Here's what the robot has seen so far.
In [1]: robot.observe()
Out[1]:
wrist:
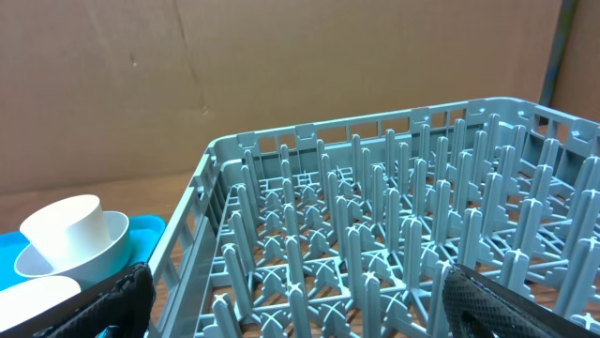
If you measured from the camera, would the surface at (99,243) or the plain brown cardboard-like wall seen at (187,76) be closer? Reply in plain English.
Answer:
Comparing the surface at (99,243) and the plain brown cardboard-like wall seen at (187,76), the smaller distance from the camera belongs to the surface at (99,243).
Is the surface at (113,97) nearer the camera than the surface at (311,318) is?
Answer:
No
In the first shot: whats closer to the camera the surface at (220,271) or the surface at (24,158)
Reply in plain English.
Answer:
The surface at (220,271) and the surface at (24,158) differ in depth, and the closer of them is the surface at (220,271).
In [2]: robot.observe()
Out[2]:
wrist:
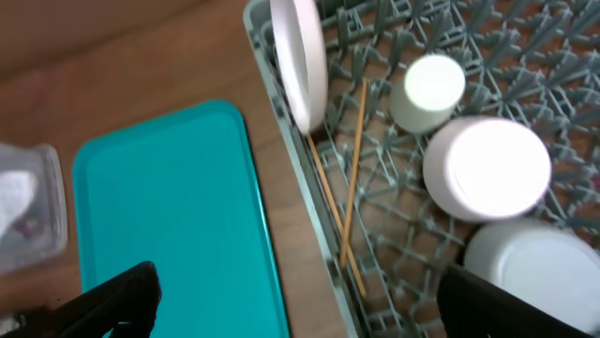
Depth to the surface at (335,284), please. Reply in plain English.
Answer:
Relative to the camera, the surface at (335,284) sits at a depth of 308 millimeters.
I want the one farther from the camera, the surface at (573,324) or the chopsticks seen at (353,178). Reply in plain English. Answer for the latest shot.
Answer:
Of the surface at (573,324) and the chopsticks seen at (353,178), the camera is farther from the chopsticks seen at (353,178).
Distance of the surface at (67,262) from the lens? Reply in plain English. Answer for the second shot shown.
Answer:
Along the camera's viewing axis, the surface at (67,262) is 484 millimeters out.
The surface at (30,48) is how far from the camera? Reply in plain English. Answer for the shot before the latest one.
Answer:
Relative to the camera, the surface at (30,48) sits at a depth of 527 millimeters.
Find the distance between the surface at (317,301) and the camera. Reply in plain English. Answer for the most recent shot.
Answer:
Seen from the camera, the surface at (317,301) lies at a depth of 399 millimeters.
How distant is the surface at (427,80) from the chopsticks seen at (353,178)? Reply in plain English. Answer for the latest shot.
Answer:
Straight-line distance, the chopsticks seen at (353,178) to the surface at (427,80): 139 millimeters.
